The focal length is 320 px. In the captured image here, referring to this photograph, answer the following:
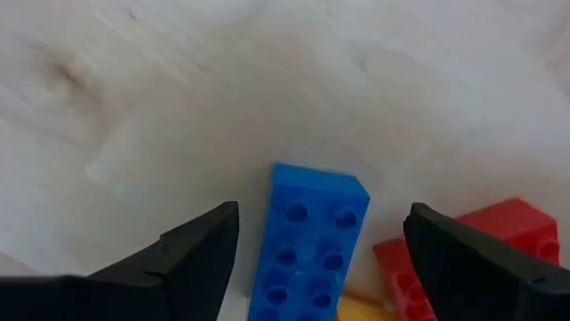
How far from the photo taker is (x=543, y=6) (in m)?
0.103

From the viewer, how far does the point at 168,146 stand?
0.114 metres

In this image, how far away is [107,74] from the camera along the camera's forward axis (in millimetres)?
105

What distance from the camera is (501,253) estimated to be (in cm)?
6.8

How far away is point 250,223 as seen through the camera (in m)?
0.126

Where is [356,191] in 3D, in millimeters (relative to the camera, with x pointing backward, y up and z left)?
(-105, -10, -24)

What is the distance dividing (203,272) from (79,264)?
3.37 inches

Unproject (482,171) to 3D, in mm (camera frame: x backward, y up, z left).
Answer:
(-123, -4, -79)

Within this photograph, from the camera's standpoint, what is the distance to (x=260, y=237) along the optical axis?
0.419ft

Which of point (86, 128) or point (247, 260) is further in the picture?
point (247, 260)

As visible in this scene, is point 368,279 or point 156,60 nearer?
point 156,60

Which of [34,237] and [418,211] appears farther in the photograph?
[34,237]

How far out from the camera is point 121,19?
0.099m

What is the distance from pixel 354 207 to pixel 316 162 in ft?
0.079

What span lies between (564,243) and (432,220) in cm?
9.9

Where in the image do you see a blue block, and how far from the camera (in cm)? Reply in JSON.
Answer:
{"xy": [313, 245], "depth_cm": 10.6}

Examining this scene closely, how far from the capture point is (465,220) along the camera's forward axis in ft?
0.413

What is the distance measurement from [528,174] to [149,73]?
14.8 cm
